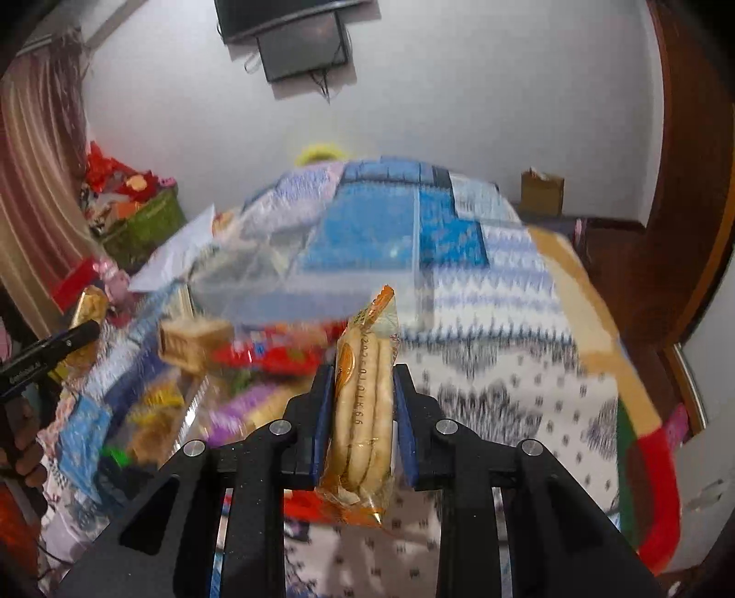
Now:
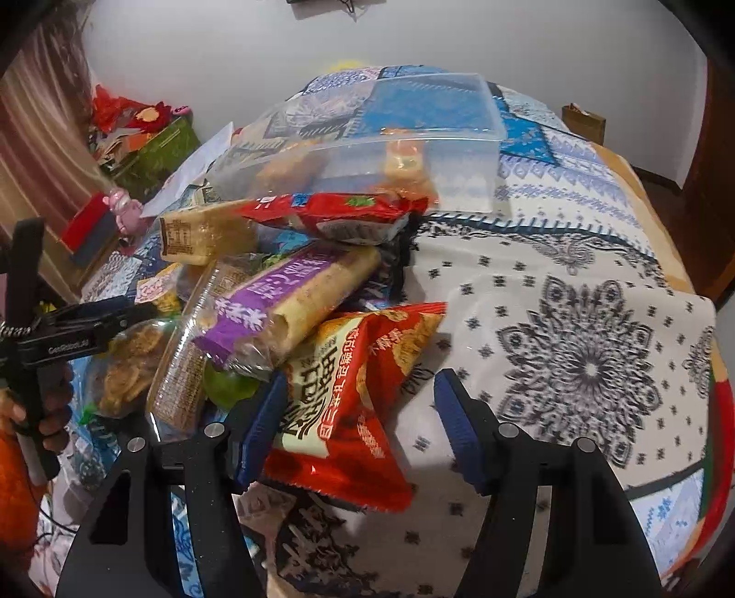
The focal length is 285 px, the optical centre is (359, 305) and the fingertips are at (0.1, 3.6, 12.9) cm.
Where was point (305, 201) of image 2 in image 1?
[263, 353]
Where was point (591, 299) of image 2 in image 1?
[478, 401]
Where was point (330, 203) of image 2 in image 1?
[278, 359]
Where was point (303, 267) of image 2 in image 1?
[264, 389]
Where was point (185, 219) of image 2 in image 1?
[182, 335]
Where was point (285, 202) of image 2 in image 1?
[251, 353]
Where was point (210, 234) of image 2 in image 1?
[201, 350]
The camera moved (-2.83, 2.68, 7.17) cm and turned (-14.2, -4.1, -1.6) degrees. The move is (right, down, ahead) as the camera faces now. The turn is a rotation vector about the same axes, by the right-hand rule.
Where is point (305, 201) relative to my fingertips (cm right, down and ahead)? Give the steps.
Same point in image 1: (263, 353)
Lens distortion: too large to triangulate
Depth ≈ 12.2 cm
Right of the camera ≈ -2.4 cm
Down from the camera ≈ -4.7 cm
Offset = (right, down, depth) − fingertips = (-2.4, -4.7, 12.2) − (0.1, 3.6, 12.9) = (-2.5, -8.3, -0.7) cm
Is that point where the fingertips would close? no
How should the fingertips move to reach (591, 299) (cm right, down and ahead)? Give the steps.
Same point in image 1: (478, 401)
Lens distortion: too large to triangulate
Depth ≈ 11.5 cm
Right of the camera ≈ 12.5 cm
Down from the camera ≈ -0.3 cm
Offset = (right, down, depth) − fingertips = (12.5, -0.3, 11.5) − (0.1, 3.6, 12.9) = (12.4, -3.9, -1.4) cm
Is that point where the fingertips would close? no
